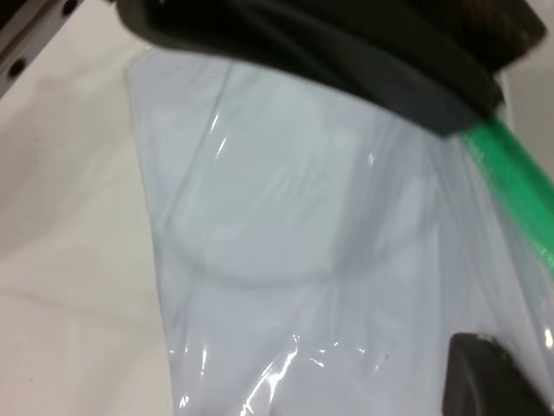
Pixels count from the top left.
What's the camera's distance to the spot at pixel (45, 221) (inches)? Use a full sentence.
Measured from the camera, the spot at pixel (45, 221) is 14.7 inches away.
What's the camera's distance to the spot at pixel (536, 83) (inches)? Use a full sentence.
Measured from the camera, the spot at pixel (536, 83) is 8.2 inches away.
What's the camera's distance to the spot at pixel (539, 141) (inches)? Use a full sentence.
Measured from the camera, the spot at pixel (539, 141) is 8.0 inches away.
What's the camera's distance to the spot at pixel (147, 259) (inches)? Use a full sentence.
Measured from the camera, the spot at pixel (147, 259) is 12.2 inches away.
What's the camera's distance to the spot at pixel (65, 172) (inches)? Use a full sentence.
Measured from the camera, the spot at pixel (65, 172) is 14.8 inches away.
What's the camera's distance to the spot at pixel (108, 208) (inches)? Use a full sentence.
Measured from the camera, the spot at pixel (108, 208) is 13.4 inches away.
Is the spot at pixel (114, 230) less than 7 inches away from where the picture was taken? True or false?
False.
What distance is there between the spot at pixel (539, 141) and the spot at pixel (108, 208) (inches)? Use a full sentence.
The vector from the spot at pixel (539, 141) to the spot at pixel (108, 208) has a length of 9.2 inches.
